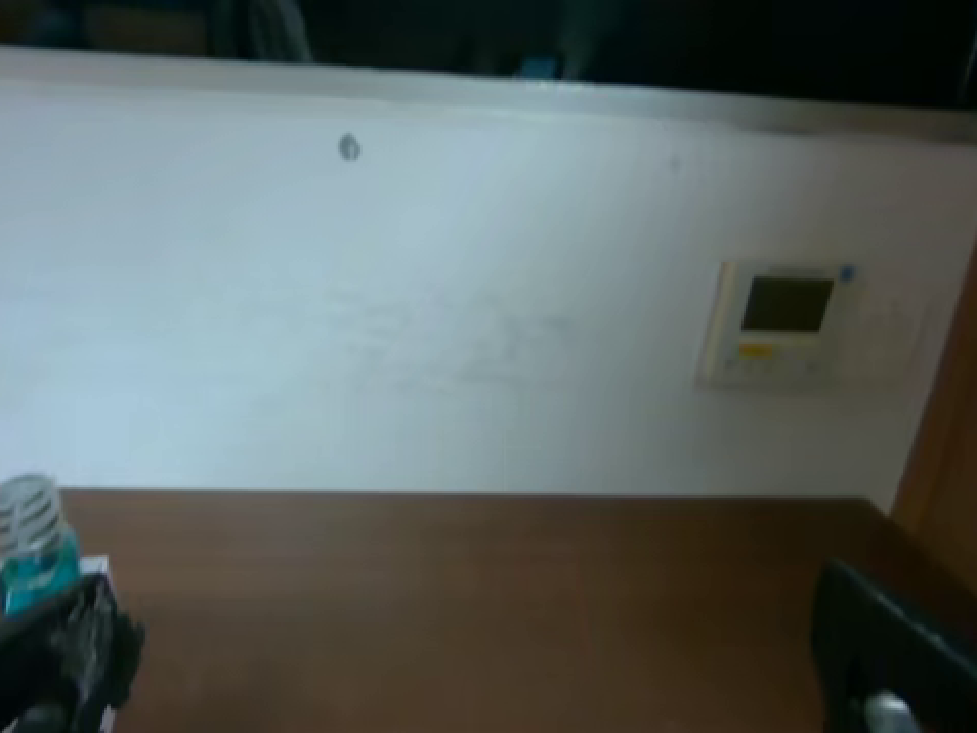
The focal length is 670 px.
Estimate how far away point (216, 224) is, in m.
0.561
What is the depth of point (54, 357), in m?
0.598
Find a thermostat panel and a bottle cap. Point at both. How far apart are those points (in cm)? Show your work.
Thermostat panel: pixel (789, 324), depth ≈ 62.7 cm
Bottle cap: pixel (23, 543), depth ≈ 34.0 cm
Gap in the image plane ≈ 56.2 cm
Depth gap = 62.7 − 34.0 = 28.7 cm
Distance = √(gap in the image plane² + depth gap²) = √(56.2² + 28.7²) = 63.1 cm
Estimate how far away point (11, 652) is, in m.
0.071
